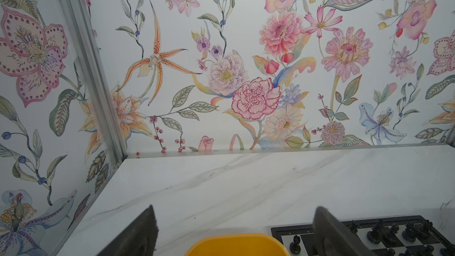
Q1. If you stuck a marker halfway between the tiny black pawn @ 426,252 and the small black pawn @ 295,248, which side of the marker would the small black pawn @ 295,248 be on, left or right?
A1. left

Q2. If a person described the small black pawn @ 295,248 as being to the left of the tiny black pawn @ 426,252 here, did they get it right?
A2. yes

